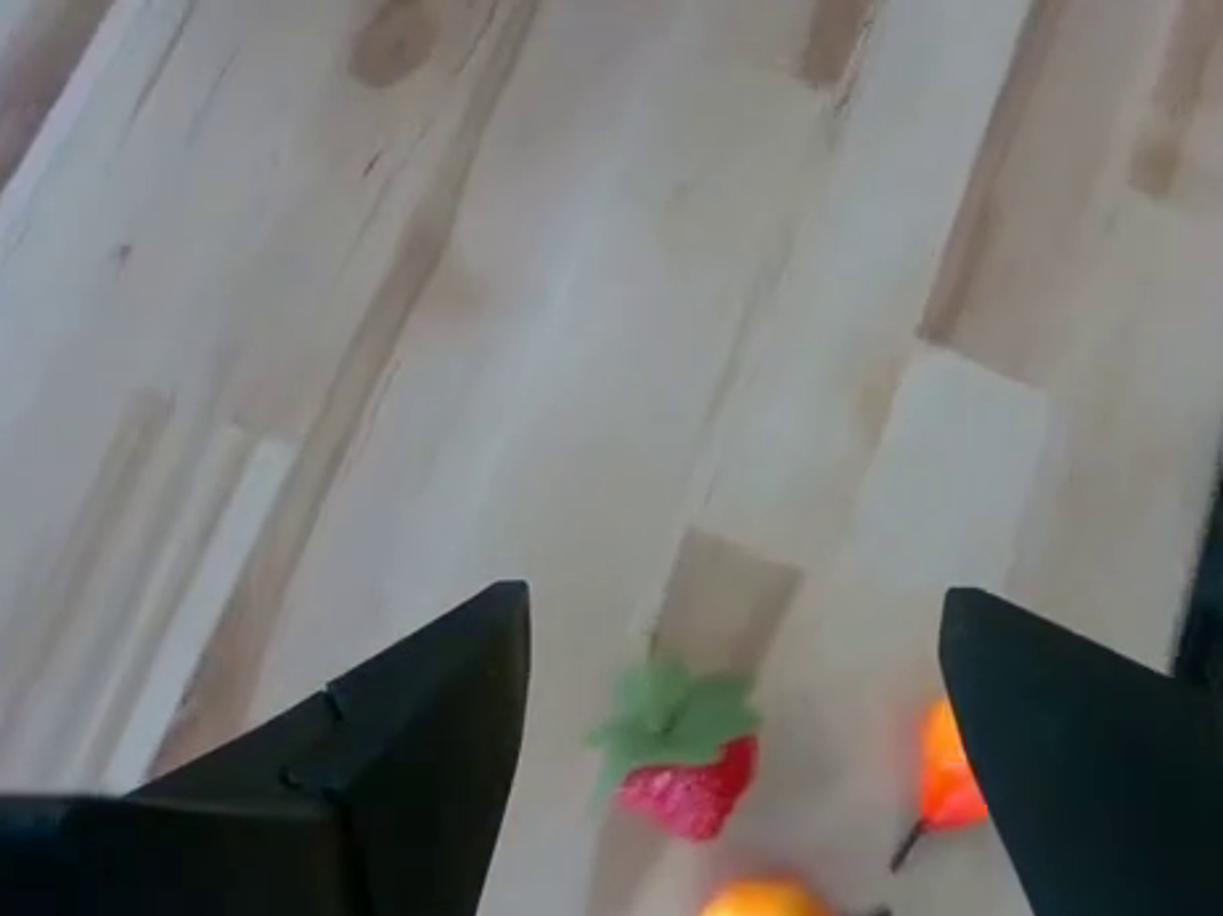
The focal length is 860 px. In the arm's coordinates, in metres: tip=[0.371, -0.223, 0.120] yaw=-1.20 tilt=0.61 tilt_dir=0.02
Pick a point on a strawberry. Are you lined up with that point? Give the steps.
Strawberry: at (681, 745)
Where the gripper would land, going straight down: (599, 655)
Offset right in the picture: about 0.015 m
Offset up in the picture: about -0.020 m
Picture right, in the arm's axes = (cos(yaw), sin(yaw)) = (cos(-1.20), sin(-1.20)) = (0.362, -0.932)
Picture up, in the arm's axes = (-sin(yaw), cos(yaw)) = (0.932, 0.362)
Move = offset right * picture right + offset up * picture up = 0.015 * (0.362, -0.932) + (-0.020) * (0.932, 0.362) = (-0.013, -0.021) m
Target = tip + move = (0.371, -0.223) + (-0.013, -0.021) = (0.358, -0.244) m
Distance to move = sqrt((-0.013)^2 + (-0.021)^2) = 0.025 m
Lined up (within 0.02 m)? 0.025 >= 0.02, so no
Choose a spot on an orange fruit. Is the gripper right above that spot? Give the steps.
Orange fruit: at (739, 914)
Where the gripper would land, going straight down: (599, 655)
Offset right in the picture: about 0.030 m
Offset up in the picture: about -0.056 m
Picture right, in the arm's axes = (cos(yaw), sin(yaw)) = (cos(-1.20), sin(-1.20)) = (0.362, -0.932)
Picture up, in the arm's axes = (-sin(yaw), cos(yaw)) = (0.932, 0.362)
Move = offset right * picture right + offset up * picture up = 0.030 * (0.362, -0.932) + (-0.056) * (0.932, 0.362) = (-0.041, -0.048) m
Target = tip + move = (0.371, -0.223) + (-0.041, -0.048) = (0.330, -0.271) m
Distance to move = sqrt((-0.041)^2 + (-0.048)^2) = 0.063 m
Lined up (within 0.02 m)? 0.063 >= 0.02, so no
